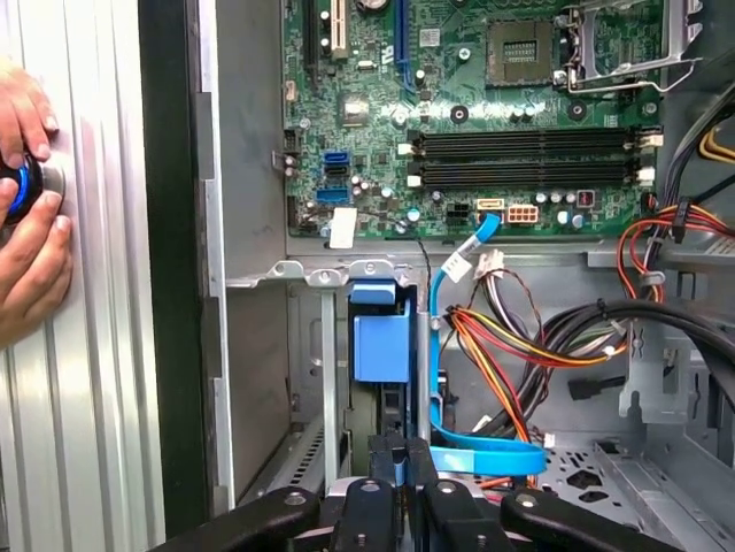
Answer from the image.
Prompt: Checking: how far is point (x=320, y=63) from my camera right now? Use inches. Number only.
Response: 12.2

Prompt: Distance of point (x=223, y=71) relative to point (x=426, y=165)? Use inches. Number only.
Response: 5.3

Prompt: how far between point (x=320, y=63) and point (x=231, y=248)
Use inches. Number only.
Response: 6.0

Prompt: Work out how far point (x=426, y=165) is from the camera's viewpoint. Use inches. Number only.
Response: 11.8

